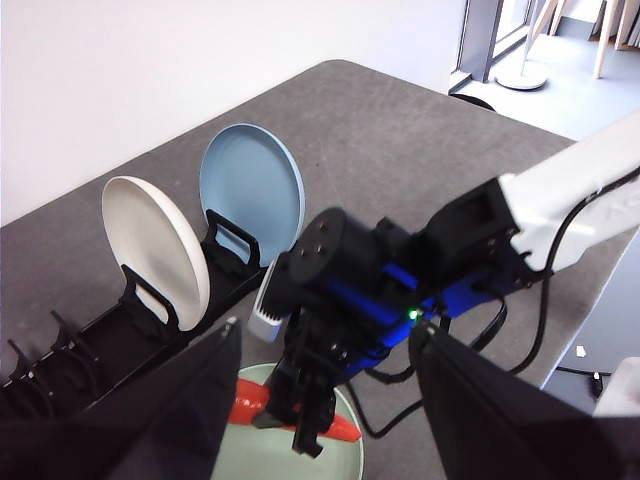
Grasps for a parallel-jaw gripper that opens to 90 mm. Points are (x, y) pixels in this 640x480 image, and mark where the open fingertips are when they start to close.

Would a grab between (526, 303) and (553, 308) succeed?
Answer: Yes

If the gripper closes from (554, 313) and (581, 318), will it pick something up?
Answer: No

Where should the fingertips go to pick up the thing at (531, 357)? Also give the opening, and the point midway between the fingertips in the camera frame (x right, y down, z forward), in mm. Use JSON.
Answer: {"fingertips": [[533, 323], [554, 289]], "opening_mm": 49, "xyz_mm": [195, 59, 411]}

